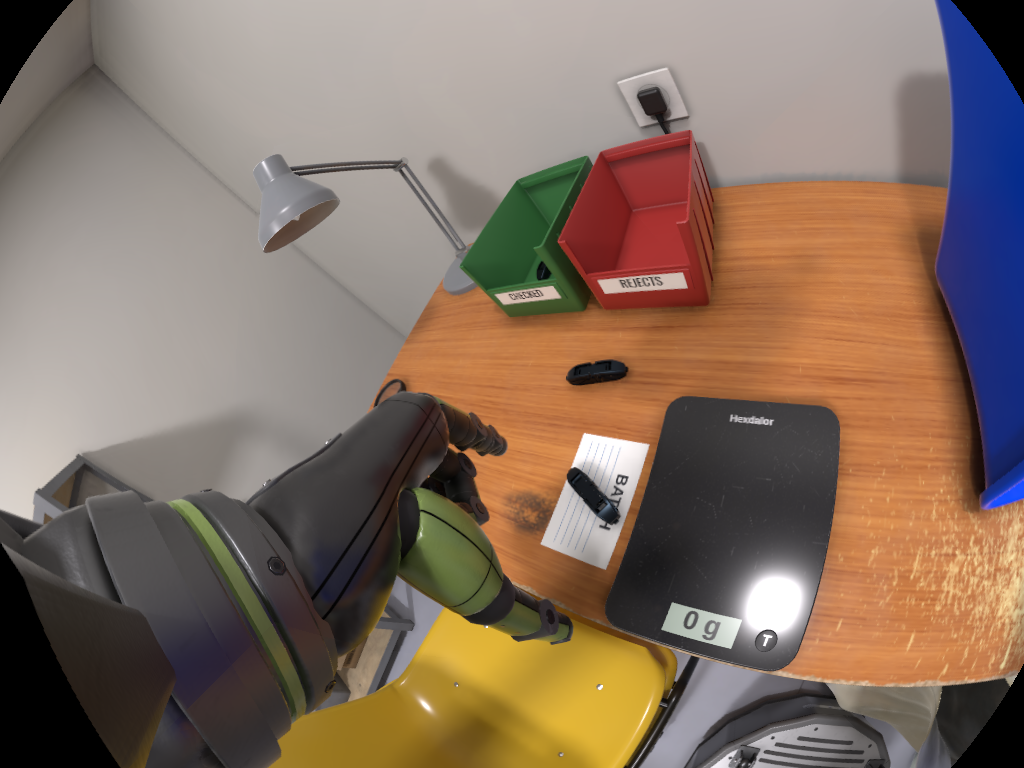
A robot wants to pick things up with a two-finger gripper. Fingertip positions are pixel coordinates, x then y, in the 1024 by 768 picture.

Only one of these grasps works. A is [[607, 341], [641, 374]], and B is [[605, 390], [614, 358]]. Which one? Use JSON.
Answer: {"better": "B", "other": "slips"}

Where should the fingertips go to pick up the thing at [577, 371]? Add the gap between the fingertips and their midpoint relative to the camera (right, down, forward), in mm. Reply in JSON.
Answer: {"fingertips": [[586, 357], [613, 394]], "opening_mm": 70, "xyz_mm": [101, -11, 397]}

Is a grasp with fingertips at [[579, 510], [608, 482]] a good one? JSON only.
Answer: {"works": true}

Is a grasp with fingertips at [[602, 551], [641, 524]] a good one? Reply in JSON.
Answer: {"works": false, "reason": "misses"}

